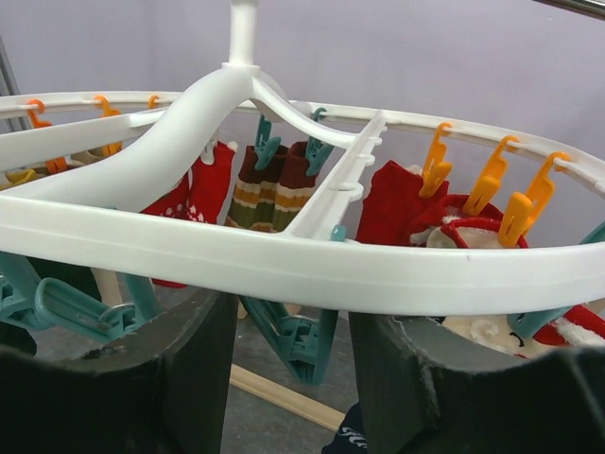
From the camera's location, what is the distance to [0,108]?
0.274 metres

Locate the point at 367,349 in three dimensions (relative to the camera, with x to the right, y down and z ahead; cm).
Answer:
(1.6, 3.1, 10.3)

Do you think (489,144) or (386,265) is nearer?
(386,265)

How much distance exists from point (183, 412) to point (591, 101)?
1.582ft

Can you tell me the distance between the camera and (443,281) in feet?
0.313

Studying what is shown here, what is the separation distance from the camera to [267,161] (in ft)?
1.425

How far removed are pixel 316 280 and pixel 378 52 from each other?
436 mm

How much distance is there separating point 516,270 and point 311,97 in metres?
0.470

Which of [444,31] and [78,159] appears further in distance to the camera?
[444,31]

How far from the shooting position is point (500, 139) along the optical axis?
302 millimetres

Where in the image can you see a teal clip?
(299, 341)

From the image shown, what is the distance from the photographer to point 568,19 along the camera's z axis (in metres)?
0.382

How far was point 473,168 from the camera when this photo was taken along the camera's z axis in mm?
482

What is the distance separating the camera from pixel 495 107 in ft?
1.468

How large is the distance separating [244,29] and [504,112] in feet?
1.090

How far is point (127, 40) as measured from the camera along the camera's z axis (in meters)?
0.596

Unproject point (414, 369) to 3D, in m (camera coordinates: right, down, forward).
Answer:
(0.018, 0.022, 0.064)
